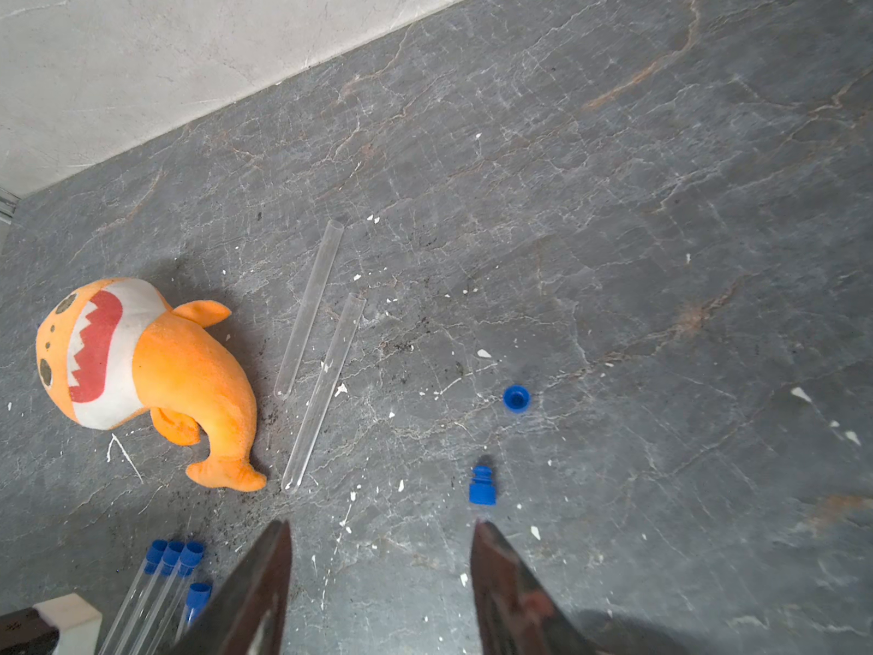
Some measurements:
side offset from the jaws to the orange shark plush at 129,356 (cm; positive means right): -19.4
fingertip-to-test tube at 354,303 lateral offset (cm; use signs: + is right): -2.7
lateral move to align with the blue stopper at 482,487 (cm; use signs: + is right): +5.8
